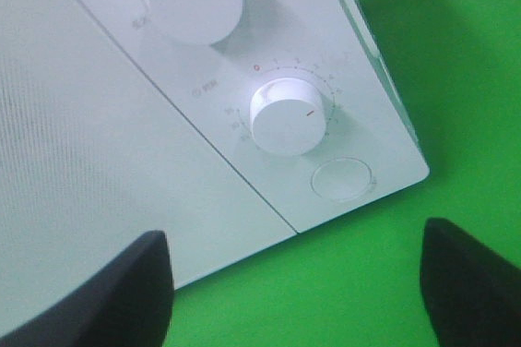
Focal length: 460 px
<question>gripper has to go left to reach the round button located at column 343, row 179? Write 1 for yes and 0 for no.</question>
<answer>0</answer>
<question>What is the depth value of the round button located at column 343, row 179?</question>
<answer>26.7 centimetres</answer>
